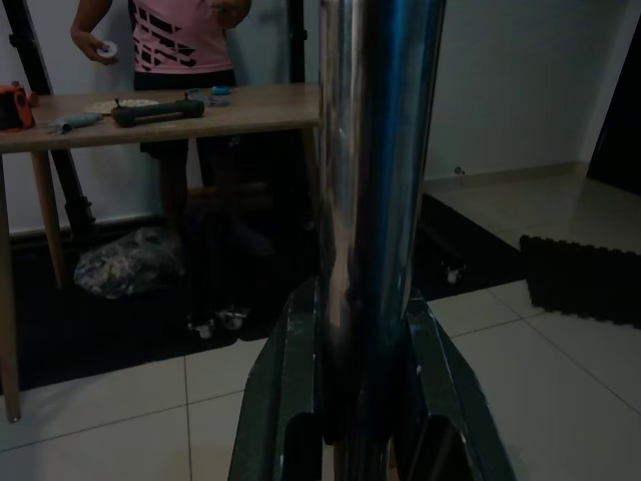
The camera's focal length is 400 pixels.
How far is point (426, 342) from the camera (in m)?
0.07
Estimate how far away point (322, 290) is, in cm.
7.6
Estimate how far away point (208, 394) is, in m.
1.02
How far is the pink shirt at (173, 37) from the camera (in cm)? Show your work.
Real size ≈ 27.4 cm
Edge pixels: (133, 37), (224, 37)
Size in the image = 224 - 133 = 91 px
Distance from the camera = focal length × real size / size in the image = 400 × 27.4 / 91 = 120.4 cm
